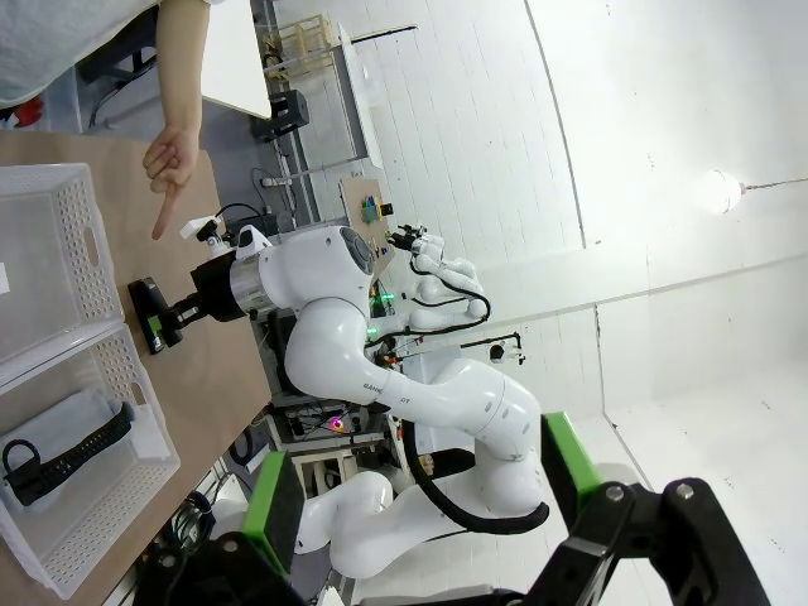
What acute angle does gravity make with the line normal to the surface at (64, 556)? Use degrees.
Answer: Approx. 83 deg
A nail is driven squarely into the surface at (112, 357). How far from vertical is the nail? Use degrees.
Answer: Approx. 84 deg
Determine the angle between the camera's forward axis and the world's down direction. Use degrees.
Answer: Approx. 81 deg
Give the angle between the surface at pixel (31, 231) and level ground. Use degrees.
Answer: Approx. 1 deg
